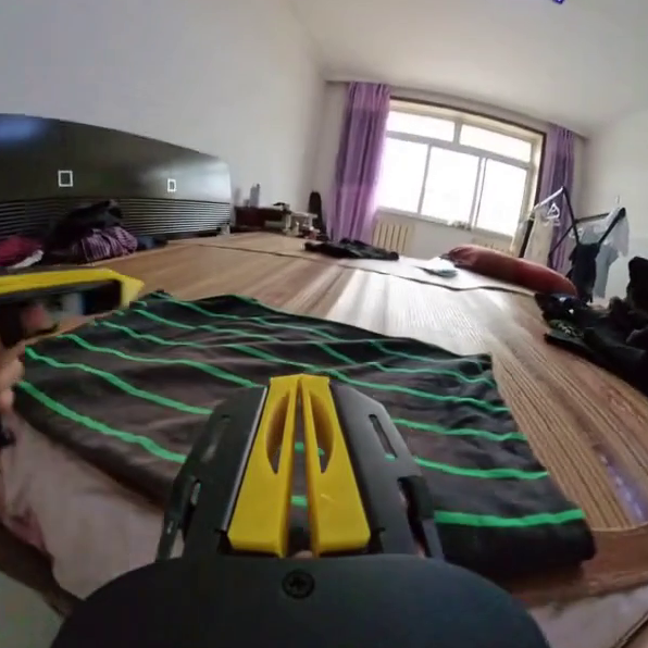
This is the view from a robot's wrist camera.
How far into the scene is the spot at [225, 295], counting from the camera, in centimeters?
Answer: 80.9cm
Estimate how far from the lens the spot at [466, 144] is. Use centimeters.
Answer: 481.0cm
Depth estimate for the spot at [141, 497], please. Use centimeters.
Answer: 21.8cm
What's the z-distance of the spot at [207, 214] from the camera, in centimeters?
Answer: 258.4cm
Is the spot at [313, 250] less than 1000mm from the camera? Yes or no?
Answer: no
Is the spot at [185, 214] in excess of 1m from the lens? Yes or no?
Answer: yes
